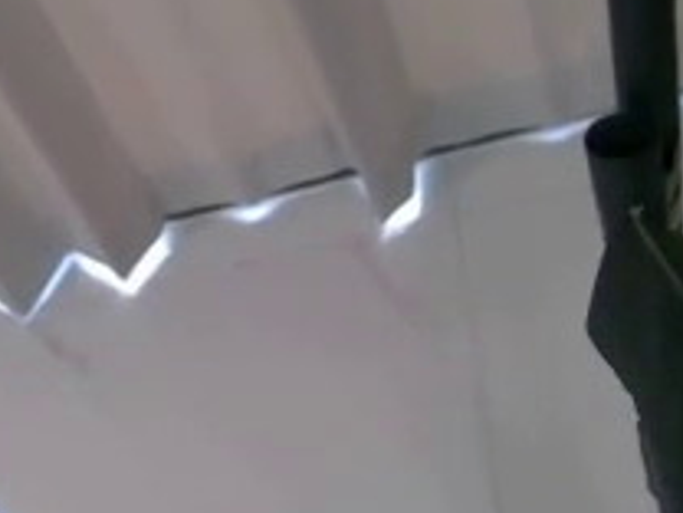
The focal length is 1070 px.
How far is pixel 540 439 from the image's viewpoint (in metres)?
1.187

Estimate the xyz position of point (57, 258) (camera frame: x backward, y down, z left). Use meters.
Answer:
(-1.528, 0.003, 0.419)

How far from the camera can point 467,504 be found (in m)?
1.158

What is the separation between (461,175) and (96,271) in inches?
20.42

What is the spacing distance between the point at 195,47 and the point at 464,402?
0.536m

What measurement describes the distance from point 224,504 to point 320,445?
0.423 ft

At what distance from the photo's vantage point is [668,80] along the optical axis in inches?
15.16

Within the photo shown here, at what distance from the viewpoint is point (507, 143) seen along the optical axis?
4.790 feet

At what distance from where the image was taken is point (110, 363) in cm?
140.1

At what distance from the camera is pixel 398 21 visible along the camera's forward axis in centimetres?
133.4

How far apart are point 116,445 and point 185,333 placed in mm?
177

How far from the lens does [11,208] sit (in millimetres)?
1445

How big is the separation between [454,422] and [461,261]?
0.224 meters

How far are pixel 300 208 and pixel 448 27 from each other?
0.309 metres

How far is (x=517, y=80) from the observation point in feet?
4.644

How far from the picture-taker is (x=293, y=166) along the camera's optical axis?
1.480 meters

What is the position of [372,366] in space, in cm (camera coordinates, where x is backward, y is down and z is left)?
(-129.6, 13.1, -3.0)

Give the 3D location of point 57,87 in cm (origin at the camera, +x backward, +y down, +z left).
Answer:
(-134.1, -21.9, 36.7)
